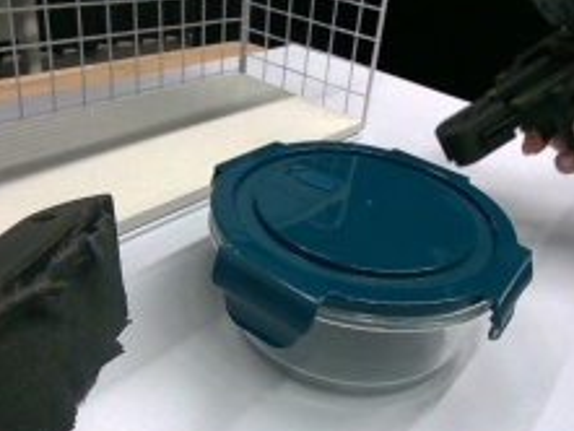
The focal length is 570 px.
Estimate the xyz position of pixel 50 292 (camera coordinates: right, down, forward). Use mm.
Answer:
(-29, 10, 74)

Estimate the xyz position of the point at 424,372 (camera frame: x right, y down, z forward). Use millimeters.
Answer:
(67, 76, 271)

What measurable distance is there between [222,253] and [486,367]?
15.2cm

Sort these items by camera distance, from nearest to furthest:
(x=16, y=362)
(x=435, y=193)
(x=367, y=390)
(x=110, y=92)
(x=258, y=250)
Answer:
1. (x=16, y=362)
2. (x=258, y=250)
3. (x=367, y=390)
4. (x=435, y=193)
5. (x=110, y=92)

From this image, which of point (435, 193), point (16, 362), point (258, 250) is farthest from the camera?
point (435, 193)

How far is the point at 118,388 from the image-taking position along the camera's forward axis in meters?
0.25

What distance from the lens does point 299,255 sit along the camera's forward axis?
0.23 m

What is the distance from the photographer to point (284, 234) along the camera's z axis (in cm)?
24.1

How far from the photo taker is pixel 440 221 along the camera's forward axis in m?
0.27

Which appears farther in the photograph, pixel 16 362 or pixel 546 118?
pixel 546 118

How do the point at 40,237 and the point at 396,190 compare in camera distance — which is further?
the point at 396,190

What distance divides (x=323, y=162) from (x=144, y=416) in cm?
15.2

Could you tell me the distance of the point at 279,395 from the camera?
255 millimetres

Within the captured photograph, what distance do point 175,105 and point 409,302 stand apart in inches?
13.32

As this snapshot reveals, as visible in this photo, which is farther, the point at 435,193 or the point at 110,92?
the point at 110,92

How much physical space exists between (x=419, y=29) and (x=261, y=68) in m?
0.31

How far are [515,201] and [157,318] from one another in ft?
0.98

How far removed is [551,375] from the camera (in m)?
0.28

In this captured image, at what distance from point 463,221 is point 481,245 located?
0.02 meters

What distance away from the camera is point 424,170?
309 millimetres

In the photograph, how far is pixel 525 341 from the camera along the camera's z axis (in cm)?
30.1

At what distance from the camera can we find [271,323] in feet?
0.73

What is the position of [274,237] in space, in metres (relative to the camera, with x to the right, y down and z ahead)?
(-0.005, 0.009, 0.243)
